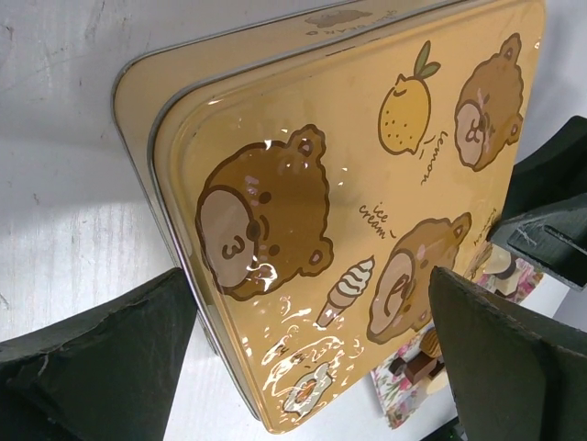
Which of these is closer to the viewer: point <192, 173> or point <312, 233>?
It looks like point <192, 173> is nearer.
camera to point <470, 382> distance pls
Approximately 10.6 centimetres.
Tell which is farther away: point <430, 130> or point <225, 128>.
point <430, 130>
How far from point <26, 224> is point <470, 382>?
Estimated: 16.0 centimetres.
Is point <328, 74> nearer to the camera than point <26, 224>, or the other way round?
Point <328, 74> is closest.
What's the spatial distance between point <328, 74> and point <192, 173>?
Best guess: 5.2 centimetres.
